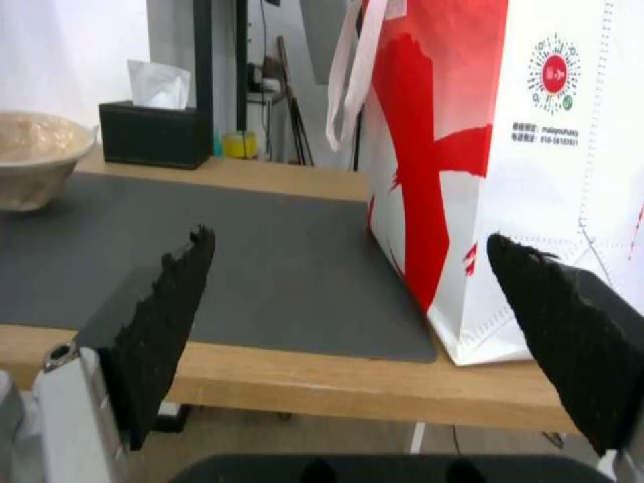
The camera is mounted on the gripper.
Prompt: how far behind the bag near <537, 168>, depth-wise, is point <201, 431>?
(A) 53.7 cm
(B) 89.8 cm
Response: (B)

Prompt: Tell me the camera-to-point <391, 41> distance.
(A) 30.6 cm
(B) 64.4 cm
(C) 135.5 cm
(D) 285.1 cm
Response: (A)

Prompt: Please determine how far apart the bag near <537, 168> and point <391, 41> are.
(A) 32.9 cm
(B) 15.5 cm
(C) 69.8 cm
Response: (B)

